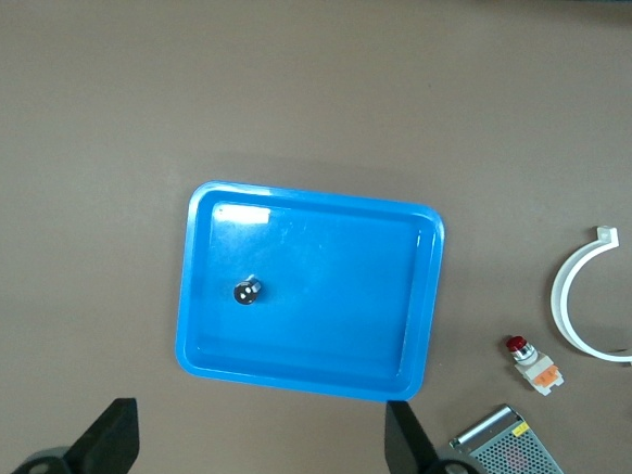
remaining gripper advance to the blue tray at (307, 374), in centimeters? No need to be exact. 40 cm
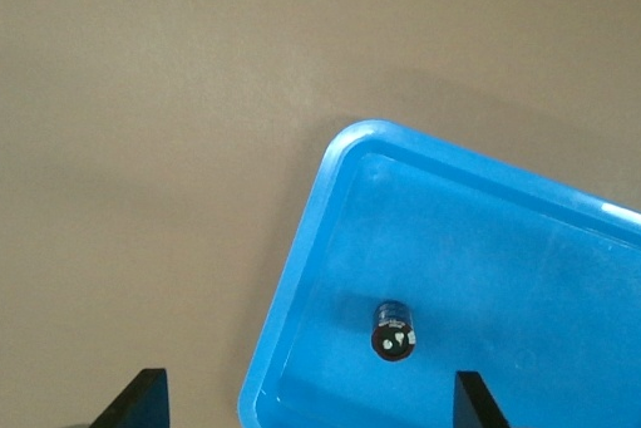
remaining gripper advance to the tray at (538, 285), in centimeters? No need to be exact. 20 cm
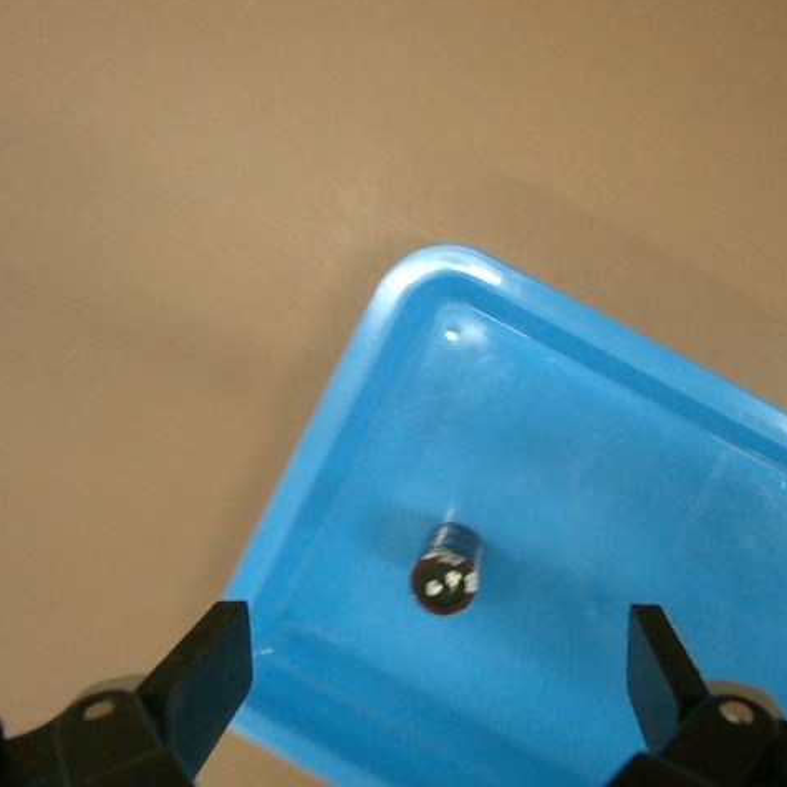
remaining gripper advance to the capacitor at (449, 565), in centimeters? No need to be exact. 12 cm
